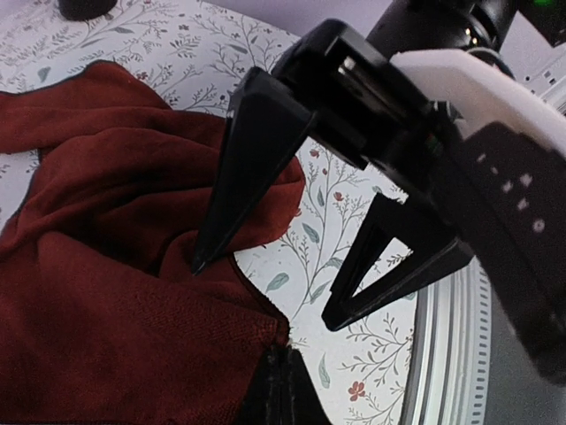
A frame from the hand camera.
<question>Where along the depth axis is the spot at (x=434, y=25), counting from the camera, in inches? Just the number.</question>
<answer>4</answer>
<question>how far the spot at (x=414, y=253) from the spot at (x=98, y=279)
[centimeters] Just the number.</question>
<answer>18</answer>
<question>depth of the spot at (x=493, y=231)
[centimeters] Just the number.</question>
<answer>4</answer>
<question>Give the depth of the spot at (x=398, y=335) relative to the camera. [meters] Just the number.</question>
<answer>0.27</answer>
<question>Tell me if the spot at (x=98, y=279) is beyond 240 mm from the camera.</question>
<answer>Nope.</answer>
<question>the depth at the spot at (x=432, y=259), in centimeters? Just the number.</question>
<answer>11</answer>
